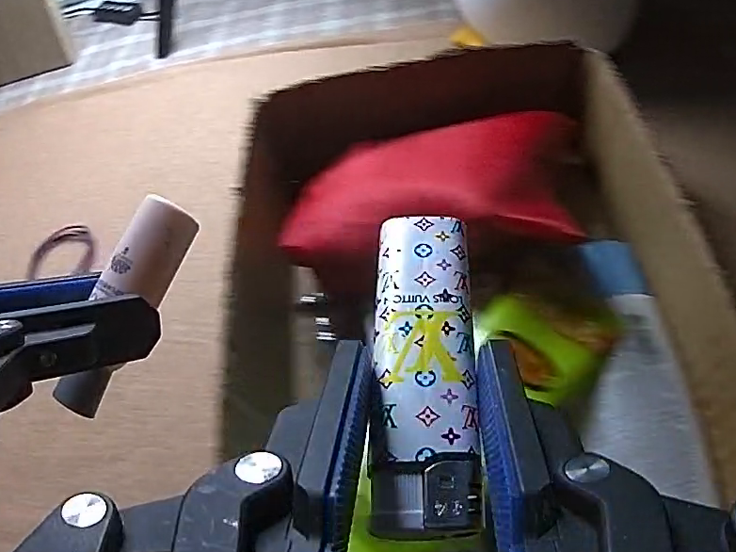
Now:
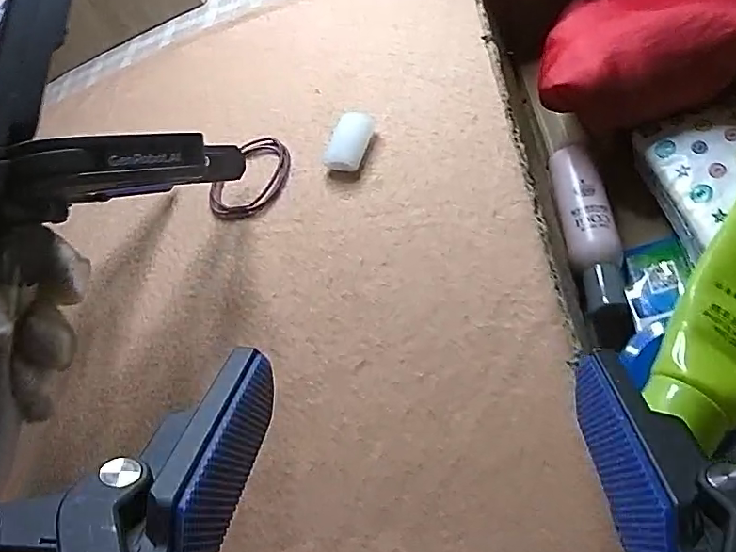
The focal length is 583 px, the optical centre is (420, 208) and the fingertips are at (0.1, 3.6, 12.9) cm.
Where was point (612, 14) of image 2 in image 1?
[367, 175]
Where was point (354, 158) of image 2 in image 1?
[139, 264]
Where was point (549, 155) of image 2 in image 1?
[292, 304]
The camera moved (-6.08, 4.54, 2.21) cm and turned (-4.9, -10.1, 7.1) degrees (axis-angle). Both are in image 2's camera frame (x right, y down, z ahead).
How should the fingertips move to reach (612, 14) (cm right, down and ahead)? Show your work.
Same point in image 1: (367, 175)
Lens distortion: too large to triangulate
Depth by eye ≈ 21.7 cm
Right of the camera ≈ 7.7 cm
Down from the camera ≈ -7.8 cm
Offset = (right, down, depth) − fingertips = (7.7, -7.8, 21.7) − (0.1, 3.6, 12.9) = (7.6, -11.4, 8.8) cm
Between the fingers? no
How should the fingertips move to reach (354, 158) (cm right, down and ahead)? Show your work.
Same point in image 1: (139, 264)
Lens distortion: too large to triangulate
Depth by eye ≈ 28.9 cm
Right of the camera = (x − centre x) × depth ÷ focal length = (354 − 420) × 28.9 ÷ 583 = -3.3 cm
Down from the camera = (y − centre y) × depth ÷ focal length = (158 − 208) × 28.9 ÷ 583 = -2.5 cm
Offset = (right, down, depth) − fingertips = (-3.3, -2.5, 28.9) − (0.1, 3.6, 12.9) = (-3.4, -6.1, 16.0) cm
Between the fingers? no
